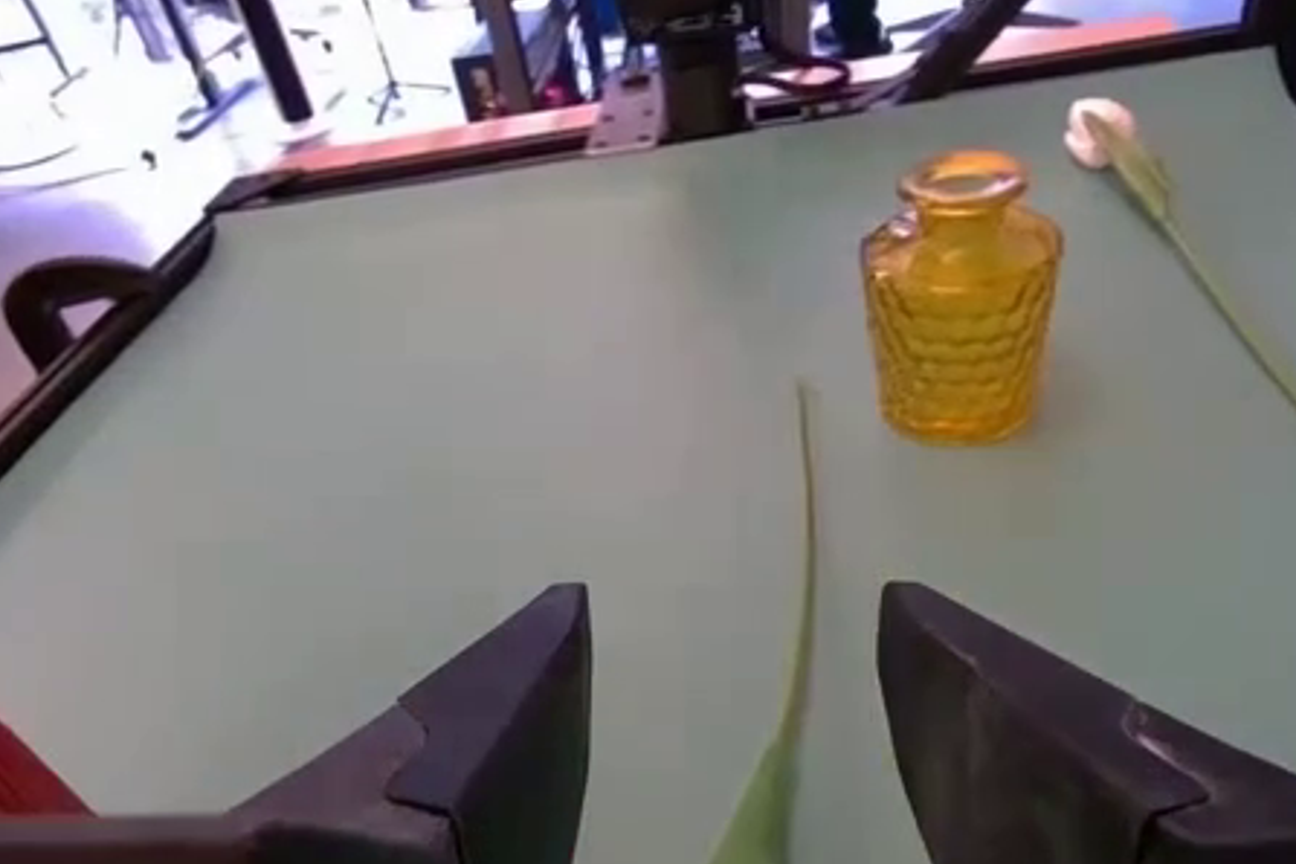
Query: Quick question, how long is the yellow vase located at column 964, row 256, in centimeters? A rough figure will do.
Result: 11 cm.
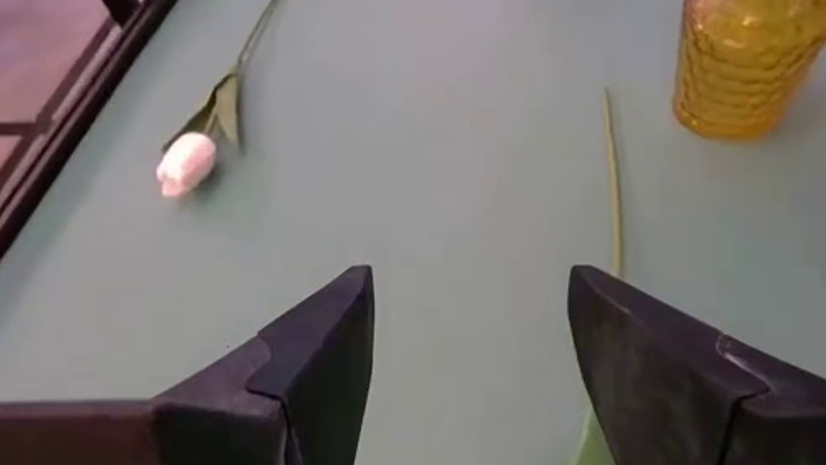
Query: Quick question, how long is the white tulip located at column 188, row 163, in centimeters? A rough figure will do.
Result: 4 cm.
